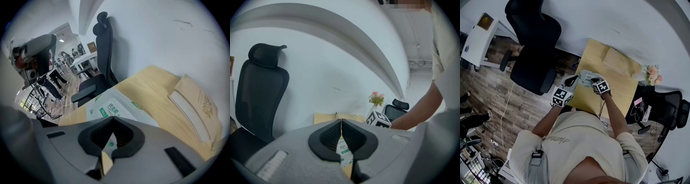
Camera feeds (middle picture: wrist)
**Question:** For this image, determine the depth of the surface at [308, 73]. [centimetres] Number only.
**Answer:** 36.0

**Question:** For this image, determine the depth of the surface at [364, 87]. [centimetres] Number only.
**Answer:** 64.5

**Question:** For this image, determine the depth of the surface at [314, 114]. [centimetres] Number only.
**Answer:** 41.9

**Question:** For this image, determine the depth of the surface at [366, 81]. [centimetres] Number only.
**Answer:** 63.8

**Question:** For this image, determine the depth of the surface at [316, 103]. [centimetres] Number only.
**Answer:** 43.2

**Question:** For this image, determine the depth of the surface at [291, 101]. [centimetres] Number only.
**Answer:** 33.5

